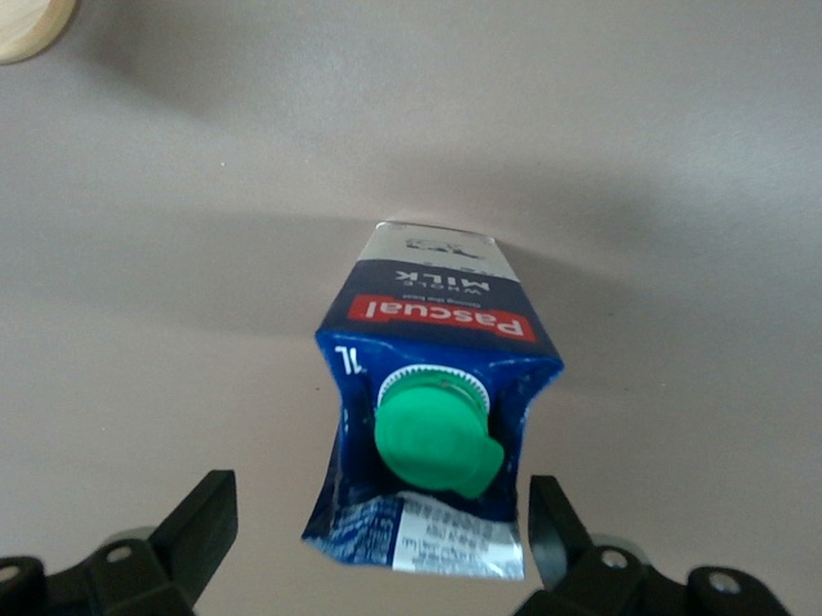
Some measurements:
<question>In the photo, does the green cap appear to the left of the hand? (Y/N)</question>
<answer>N</answer>
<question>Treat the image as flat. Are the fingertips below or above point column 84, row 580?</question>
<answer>above</answer>
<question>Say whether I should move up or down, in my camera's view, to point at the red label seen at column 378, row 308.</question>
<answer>up</answer>
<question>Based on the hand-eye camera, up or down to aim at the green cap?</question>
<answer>up</answer>
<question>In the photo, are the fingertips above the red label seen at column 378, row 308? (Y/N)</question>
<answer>N</answer>
